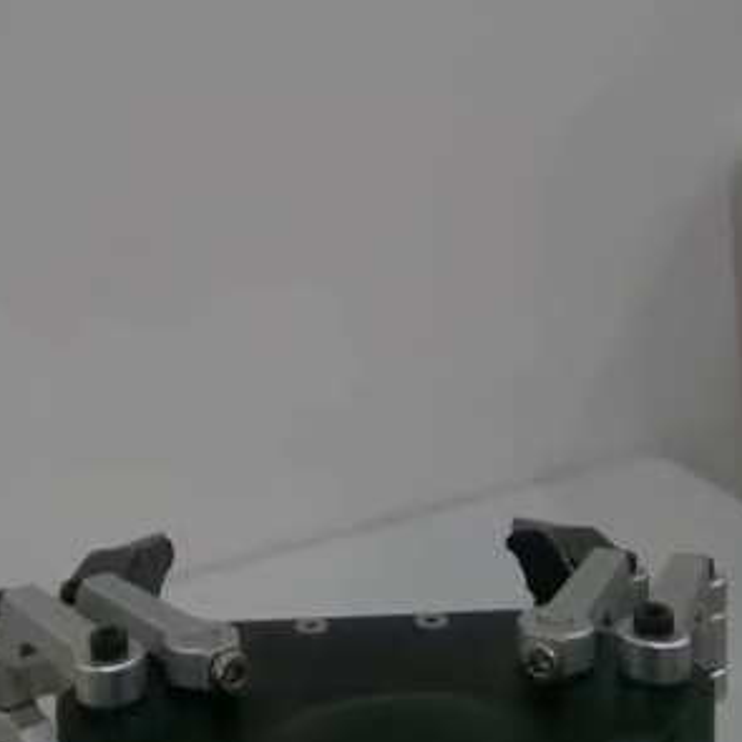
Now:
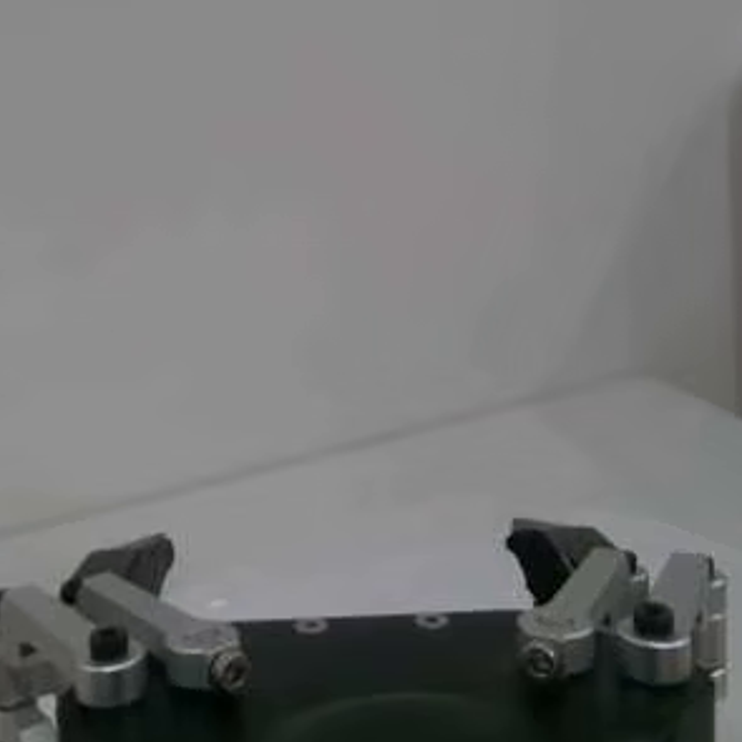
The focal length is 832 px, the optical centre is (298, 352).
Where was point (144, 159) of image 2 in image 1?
[150, 249]
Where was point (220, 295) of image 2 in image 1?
[225, 381]
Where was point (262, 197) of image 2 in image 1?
[266, 284]
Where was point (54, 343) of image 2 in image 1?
[62, 429]
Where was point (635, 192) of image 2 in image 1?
[638, 272]
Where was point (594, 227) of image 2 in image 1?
[598, 308]
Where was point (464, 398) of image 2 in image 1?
[471, 480]
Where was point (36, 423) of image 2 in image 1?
[44, 509]
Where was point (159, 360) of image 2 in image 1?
[166, 446]
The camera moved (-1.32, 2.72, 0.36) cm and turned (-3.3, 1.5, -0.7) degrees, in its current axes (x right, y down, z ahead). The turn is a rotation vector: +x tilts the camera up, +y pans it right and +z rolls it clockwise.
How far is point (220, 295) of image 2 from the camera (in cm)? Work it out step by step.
Same point in image 1: (225, 381)
Lens distortion: small
Corrected for the turn = (225, 381) rotated by (3.3, -1.5, 0.7) degrees = (203, 332)
Shift in y = 332 - 295 = 37 px
Pixels from centre = 332 - 352 = -20 px
Depth = (focal length * move down - pixels from centre * move ahead) / shift = (832 * 2.72 - (-20) * 0.36) / 37 = (2263.04 - (-7.2)) / 37 = 2270.24 / 37 = 61.4 cm
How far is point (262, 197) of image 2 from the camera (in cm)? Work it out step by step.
Same point in image 1: (266, 284)
Lens distortion: small
Corrected for the turn = (266, 284) rotated by (3.3, -1.5, 0.7) degrees = (245, 235)
Shift in y = 235 - 197 = 38 px
Pixels from centre = 235 - 352 = -117 px
Depth = (focal length * move down - pixels from centre * move ahead) / shift = (832 * 2.72 - (-117) * 0.36) / 38 = (2263.04 - (-42.12)) / 38 = 2305.16 / 38 = 60.7 cm
